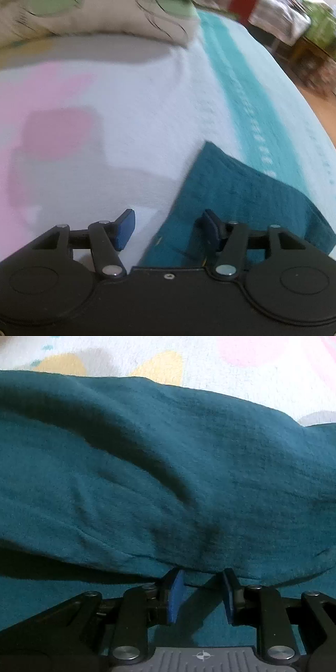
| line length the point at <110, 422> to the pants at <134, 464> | 2.5 cm |
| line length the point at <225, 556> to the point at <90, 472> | 8.5 cm |
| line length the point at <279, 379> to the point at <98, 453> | 18.0 cm |
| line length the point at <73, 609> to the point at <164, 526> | 6.7 cm |
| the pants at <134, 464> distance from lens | 13.5 cm |
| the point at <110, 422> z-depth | 13.0 cm |
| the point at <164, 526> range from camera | 13.7 cm |
